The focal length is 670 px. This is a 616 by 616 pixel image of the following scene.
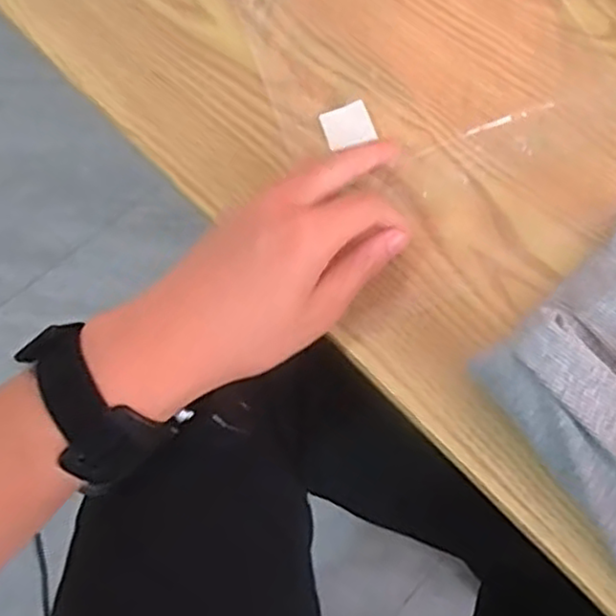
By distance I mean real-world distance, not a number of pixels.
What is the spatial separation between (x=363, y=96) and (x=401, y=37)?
0.180 ft

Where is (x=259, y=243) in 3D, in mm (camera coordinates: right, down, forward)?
(-21, -31, 312)

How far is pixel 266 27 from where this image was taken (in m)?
0.45

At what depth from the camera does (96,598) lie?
51.9 centimetres

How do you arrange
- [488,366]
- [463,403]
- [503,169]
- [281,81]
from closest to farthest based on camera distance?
1. [488,366]
2. [463,403]
3. [503,169]
4. [281,81]

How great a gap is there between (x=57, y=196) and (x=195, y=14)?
97.0 centimetres

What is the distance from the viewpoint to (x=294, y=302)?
1.033ft

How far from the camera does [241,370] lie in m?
0.33

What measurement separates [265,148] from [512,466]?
240 millimetres

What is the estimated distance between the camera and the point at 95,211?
1.34 meters

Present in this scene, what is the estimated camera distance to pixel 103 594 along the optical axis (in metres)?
0.52

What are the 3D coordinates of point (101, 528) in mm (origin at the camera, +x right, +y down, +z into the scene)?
(-137, 147, 532)

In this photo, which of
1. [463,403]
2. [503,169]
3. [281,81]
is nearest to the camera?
[463,403]

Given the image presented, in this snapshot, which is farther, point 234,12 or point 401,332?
point 234,12

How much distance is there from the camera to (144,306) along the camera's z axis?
0.33 meters

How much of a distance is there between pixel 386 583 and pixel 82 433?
823 millimetres

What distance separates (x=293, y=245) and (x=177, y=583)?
0.954ft

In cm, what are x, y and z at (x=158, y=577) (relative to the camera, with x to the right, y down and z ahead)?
(-9.4, 17.3, 50.7)

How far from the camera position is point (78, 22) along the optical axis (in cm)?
47.7

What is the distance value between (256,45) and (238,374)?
0.790 ft

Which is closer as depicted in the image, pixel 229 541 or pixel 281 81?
pixel 281 81

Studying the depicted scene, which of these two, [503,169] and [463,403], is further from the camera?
[503,169]

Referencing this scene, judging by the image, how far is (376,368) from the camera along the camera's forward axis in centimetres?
36.7
